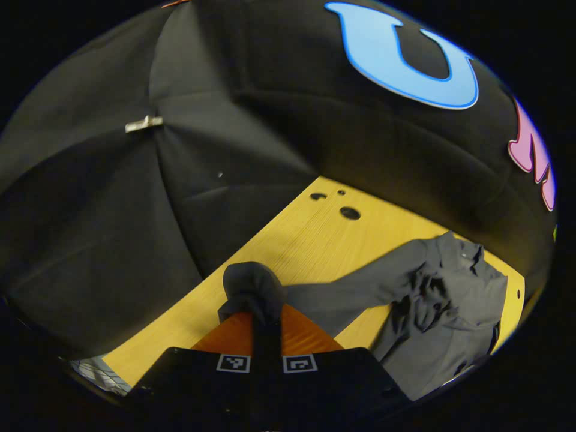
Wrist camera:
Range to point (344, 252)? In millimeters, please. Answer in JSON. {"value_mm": 353}
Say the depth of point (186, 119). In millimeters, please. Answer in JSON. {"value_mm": 398}
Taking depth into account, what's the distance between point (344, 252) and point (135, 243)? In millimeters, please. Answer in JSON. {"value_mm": 547}
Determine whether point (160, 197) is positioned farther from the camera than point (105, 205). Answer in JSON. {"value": true}
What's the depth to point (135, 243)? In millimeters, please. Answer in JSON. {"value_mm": 421}
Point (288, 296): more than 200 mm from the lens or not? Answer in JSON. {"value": true}
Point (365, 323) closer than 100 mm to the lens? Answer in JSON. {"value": false}
